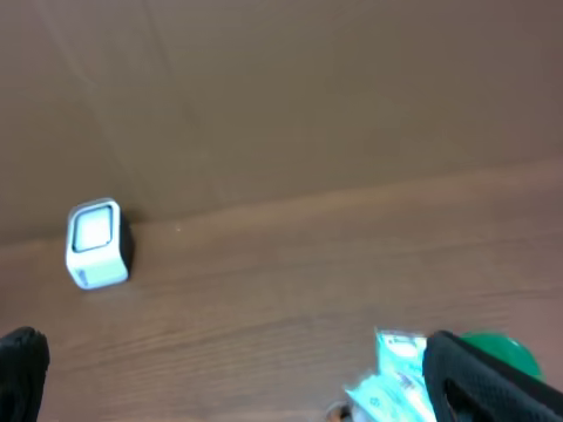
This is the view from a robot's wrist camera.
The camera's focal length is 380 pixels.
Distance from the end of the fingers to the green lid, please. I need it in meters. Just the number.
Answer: 0.316
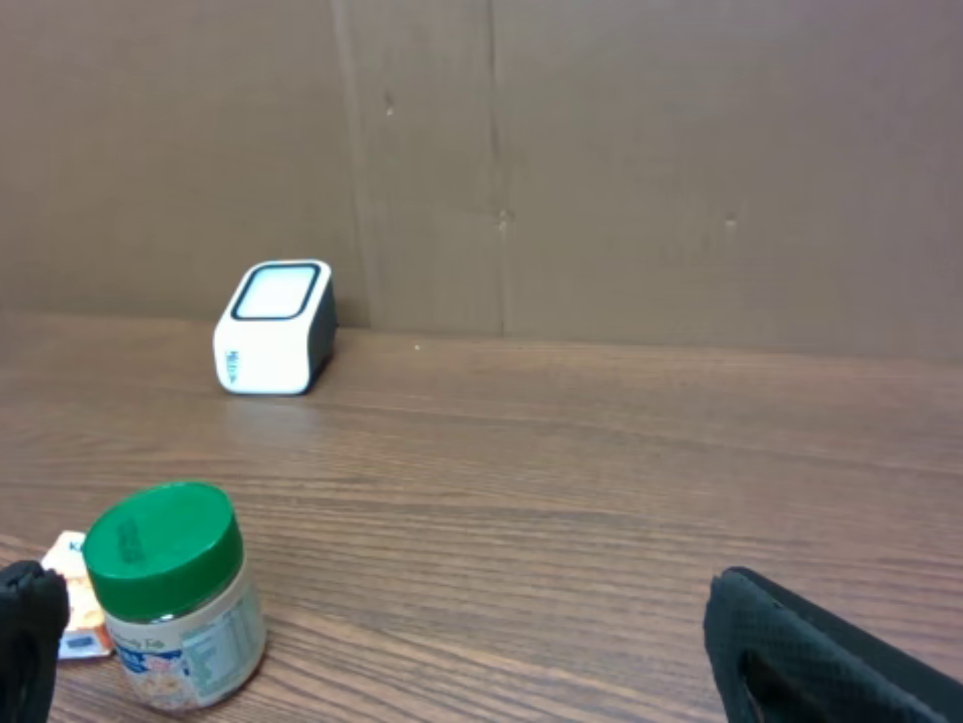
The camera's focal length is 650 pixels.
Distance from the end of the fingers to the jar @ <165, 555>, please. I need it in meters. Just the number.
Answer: 0.204
